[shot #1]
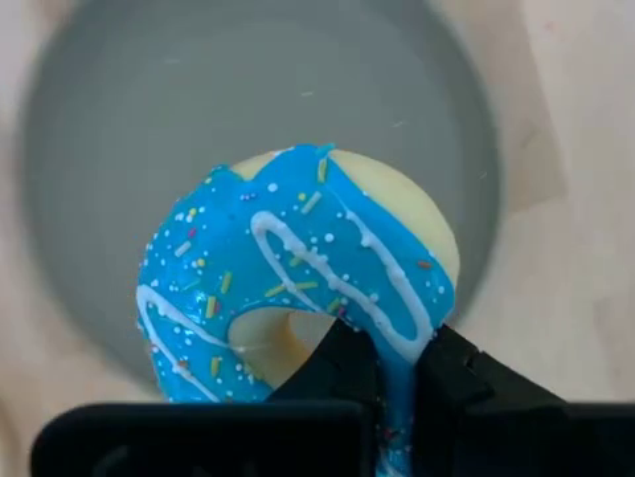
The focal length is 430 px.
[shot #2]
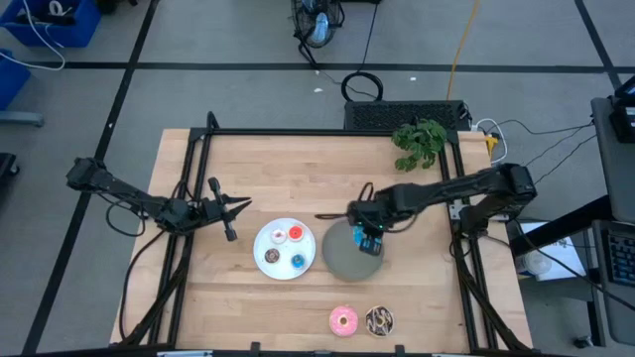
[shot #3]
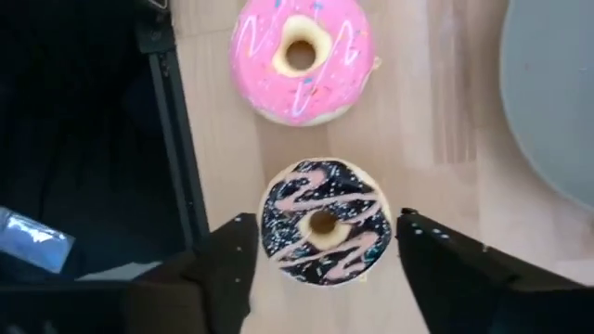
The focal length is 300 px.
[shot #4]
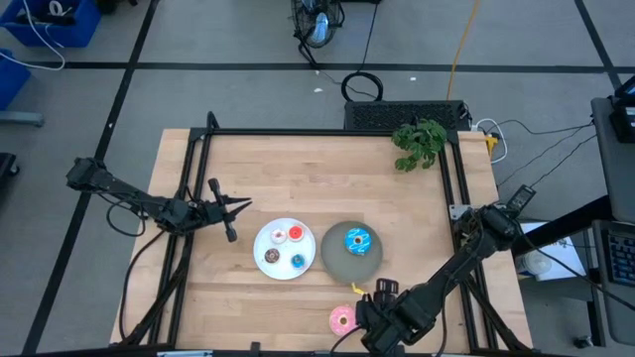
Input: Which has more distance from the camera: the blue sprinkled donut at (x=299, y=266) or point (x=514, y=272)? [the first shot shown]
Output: point (x=514, y=272)
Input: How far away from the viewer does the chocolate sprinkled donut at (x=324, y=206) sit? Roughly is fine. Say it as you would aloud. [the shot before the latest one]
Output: seventeen centimetres
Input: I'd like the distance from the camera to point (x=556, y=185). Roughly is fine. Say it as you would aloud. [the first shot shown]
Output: eighteen centimetres
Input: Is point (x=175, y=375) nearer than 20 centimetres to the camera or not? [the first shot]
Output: yes
